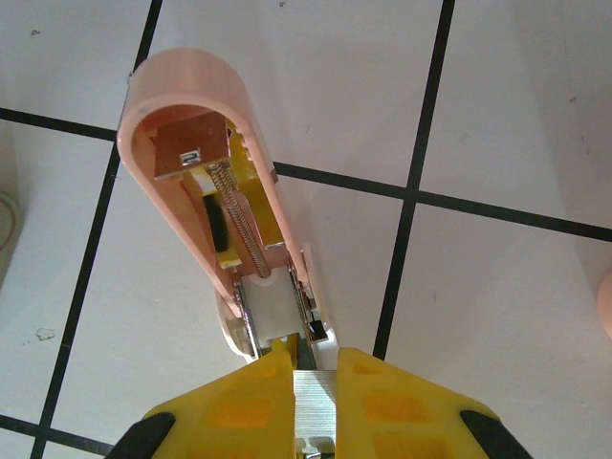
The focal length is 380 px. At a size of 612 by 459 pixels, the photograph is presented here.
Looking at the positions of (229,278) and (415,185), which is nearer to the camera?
(229,278)

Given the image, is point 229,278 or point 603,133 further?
point 603,133

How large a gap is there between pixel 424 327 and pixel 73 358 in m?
0.114

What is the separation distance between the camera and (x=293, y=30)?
5.06 inches

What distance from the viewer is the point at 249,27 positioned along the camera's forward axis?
0.426 ft

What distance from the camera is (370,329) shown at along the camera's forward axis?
118mm

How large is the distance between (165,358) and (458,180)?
0.110 metres

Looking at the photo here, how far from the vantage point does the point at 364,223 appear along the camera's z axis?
4.76 inches

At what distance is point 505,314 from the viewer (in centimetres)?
11.5

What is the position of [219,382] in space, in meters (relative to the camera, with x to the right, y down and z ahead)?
(-0.017, 0.030, 0.075)

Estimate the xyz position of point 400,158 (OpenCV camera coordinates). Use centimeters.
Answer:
(3.1, -2.4, 12.2)

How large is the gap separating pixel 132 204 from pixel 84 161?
2.4cm

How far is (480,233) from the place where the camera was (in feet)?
0.387

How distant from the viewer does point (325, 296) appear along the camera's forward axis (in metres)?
0.119

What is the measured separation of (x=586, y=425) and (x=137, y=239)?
150mm

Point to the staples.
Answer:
(316, 406)

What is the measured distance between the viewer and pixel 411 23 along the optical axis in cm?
12.6

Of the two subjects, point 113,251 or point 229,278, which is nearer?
point 229,278
